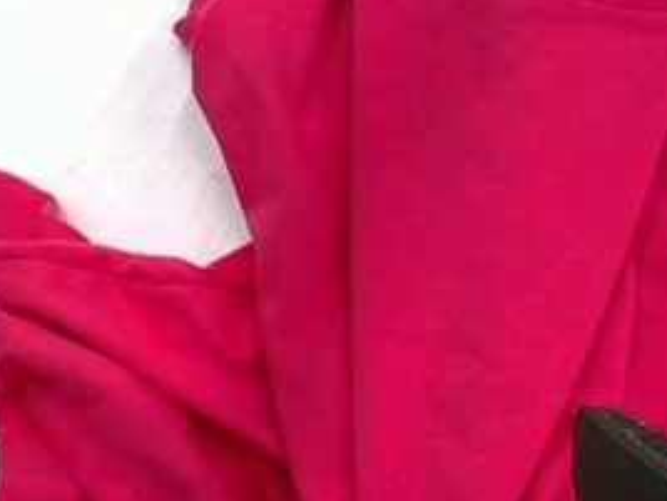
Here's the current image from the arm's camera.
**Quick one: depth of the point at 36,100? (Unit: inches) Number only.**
16.1

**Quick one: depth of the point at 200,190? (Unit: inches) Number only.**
14.6

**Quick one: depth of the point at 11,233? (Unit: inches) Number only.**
14.3

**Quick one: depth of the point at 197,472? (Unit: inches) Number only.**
11.6

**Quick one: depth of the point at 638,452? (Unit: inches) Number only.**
4.6

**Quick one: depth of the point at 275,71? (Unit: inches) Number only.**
13.1

